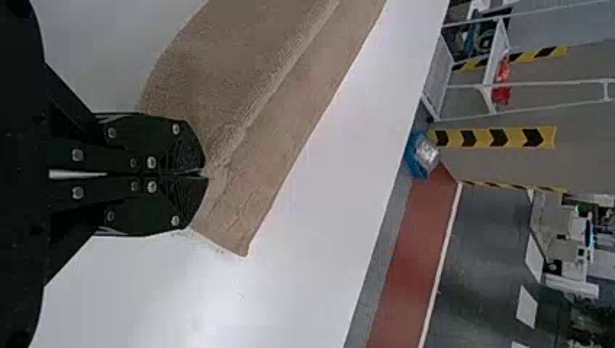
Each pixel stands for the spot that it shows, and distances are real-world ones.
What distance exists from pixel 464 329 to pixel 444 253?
123.4 cm

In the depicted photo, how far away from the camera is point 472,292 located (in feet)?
11.492

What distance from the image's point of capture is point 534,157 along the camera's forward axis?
6.895ft

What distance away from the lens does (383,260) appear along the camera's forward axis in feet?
6.876

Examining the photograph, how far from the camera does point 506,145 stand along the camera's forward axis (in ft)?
6.790

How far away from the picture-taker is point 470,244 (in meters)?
3.371

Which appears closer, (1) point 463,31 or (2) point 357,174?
(2) point 357,174

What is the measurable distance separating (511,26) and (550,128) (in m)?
0.942

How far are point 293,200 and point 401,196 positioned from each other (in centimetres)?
193.9

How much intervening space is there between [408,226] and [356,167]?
78.48 inches

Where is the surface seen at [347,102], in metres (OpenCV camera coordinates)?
(0.049, -0.099, 0.444)

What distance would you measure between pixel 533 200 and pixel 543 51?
452.7 cm

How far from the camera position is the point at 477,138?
218.6 cm

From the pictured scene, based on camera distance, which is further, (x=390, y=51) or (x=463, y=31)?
(x=463, y=31)

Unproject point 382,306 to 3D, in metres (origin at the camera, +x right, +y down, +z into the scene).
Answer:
(0.474, 0.910, 2.127)

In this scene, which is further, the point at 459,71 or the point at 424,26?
the point at 459,71

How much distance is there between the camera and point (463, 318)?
3.369 m

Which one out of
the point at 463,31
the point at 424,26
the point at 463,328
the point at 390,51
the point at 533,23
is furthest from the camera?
the point at 463,328

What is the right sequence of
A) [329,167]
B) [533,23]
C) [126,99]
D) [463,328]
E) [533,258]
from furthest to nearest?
[533,258]
[463,328]
[533,23]
[329,167]
[126,99]

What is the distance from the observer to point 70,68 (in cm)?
22.2

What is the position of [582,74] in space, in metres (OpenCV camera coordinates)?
(1.662, -0.604, 1.921)

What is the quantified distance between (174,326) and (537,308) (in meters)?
8.656

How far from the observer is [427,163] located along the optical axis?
2193 mm
